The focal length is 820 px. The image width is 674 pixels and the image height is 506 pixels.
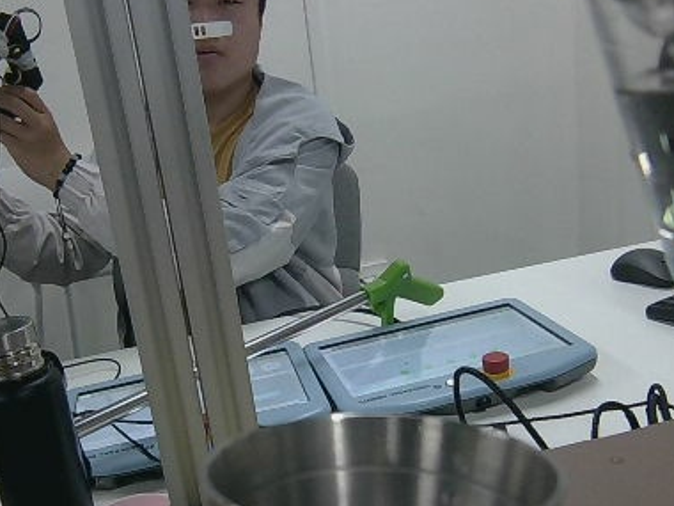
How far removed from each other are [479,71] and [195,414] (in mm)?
2240

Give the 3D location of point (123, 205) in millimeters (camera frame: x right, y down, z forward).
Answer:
(-118, -26, 453)

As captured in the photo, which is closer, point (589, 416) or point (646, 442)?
point (646, 442)

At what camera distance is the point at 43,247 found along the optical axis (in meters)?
1.29

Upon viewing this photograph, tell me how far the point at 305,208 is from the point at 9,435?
660 millimetres

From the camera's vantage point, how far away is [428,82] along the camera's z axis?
2.53 meters

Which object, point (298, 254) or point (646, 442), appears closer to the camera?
point (646, 442)

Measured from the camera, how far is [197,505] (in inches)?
19.86

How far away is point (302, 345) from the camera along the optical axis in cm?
105.0

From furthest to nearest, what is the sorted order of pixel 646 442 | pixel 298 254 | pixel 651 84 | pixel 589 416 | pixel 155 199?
pixel 298 254 > pixel 589 416 > pixel 646 442 > pixel 155 199 > pixel 651 84

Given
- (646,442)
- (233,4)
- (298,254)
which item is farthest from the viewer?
(298,254)

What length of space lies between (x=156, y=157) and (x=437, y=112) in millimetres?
2177

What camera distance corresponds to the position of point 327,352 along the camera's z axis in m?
1.01

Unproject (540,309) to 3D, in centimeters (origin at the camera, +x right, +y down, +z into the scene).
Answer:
(27.7, 7.8, 113.8)

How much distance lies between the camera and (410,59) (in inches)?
98.55

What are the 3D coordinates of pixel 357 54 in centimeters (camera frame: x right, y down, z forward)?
(5.8, -57.4, 245.2)

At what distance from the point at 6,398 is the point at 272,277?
0.63 metres

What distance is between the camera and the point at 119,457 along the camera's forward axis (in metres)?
0.81

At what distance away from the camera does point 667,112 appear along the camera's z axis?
0.482 feet

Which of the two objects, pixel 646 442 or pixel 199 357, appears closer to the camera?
pixel 199 357

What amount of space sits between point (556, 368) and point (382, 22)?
5.773 feet

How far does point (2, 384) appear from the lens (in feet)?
2.04

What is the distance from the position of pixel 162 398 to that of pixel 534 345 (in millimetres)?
580
